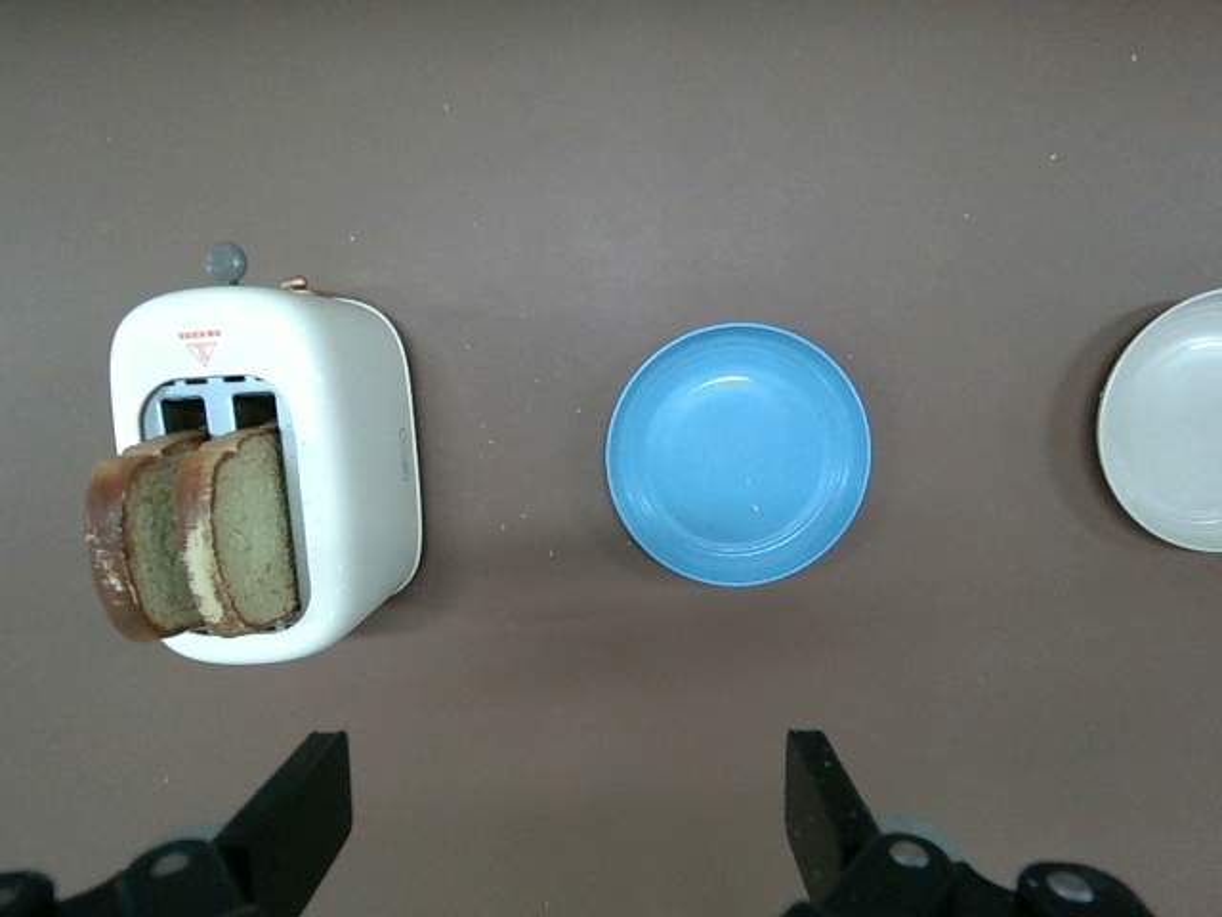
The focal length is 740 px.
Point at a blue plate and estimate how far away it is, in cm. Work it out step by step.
Location: (737, 451)
Endpoints: (606, 454), (871, 454)
Size in pixels = 871 − 606 = 265 px
True size ≈ 19.9 cm
Distance = focal length × true size / size in pixels = 740 × 19.9 / 265 = 55.6 cm
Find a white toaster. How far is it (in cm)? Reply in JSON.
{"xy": [344, 447], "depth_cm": 43.9}
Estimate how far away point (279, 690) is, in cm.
60.8
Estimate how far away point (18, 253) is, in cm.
56.6
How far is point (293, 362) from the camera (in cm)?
41.6
